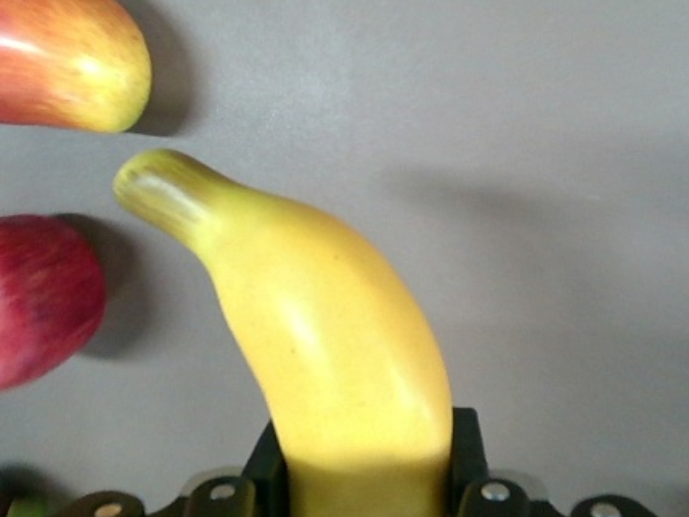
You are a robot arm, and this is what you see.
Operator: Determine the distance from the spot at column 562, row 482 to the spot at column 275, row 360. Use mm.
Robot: about 190 millimetres
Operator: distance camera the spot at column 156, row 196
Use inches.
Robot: about 5.6 inches
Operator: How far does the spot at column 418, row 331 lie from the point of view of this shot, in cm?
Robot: about 13.4 centimetres
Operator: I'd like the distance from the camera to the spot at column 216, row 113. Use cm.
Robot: about 27.4 centimetres
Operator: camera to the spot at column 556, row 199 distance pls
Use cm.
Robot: about 24.3 centimetres
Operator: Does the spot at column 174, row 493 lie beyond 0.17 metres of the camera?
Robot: yes
